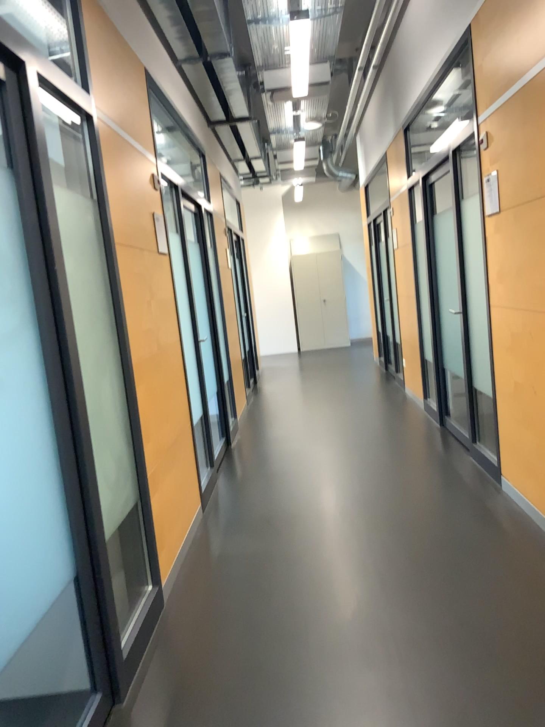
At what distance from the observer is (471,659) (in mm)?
2074

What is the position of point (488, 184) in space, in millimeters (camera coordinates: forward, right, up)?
(3084, 1090, 897)

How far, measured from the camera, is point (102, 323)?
94.1 inches

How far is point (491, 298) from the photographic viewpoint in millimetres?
3293

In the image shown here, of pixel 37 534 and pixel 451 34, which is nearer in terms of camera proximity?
pixel 37 534

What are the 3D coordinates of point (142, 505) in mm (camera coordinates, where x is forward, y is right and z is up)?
(2594, -563, -616)

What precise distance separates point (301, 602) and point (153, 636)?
0.62m

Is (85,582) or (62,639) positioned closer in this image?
(85,582)

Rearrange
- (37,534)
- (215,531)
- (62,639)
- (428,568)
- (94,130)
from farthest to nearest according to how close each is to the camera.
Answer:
(215,531) → (428,568) → (94,130) → (62,639) → (37,534)

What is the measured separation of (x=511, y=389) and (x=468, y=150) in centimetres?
152

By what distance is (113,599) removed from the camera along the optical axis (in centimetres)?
209

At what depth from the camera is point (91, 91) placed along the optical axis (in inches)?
95.3

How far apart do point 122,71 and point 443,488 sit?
2937mm

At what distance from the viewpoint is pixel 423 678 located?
78.6 inches

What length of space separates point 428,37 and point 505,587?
3.57 metres

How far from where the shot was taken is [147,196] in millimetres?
3189

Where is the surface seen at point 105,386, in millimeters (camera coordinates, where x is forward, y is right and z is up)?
(2326, -646, -95)

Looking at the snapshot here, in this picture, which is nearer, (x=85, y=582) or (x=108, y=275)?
(x=85, y=582)

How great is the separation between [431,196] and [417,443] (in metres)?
1.90

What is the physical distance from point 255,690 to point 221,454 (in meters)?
2.68

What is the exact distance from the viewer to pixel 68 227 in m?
2.24

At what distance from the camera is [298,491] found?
12.9 ft

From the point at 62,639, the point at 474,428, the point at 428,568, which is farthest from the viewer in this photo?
the point at 474,428
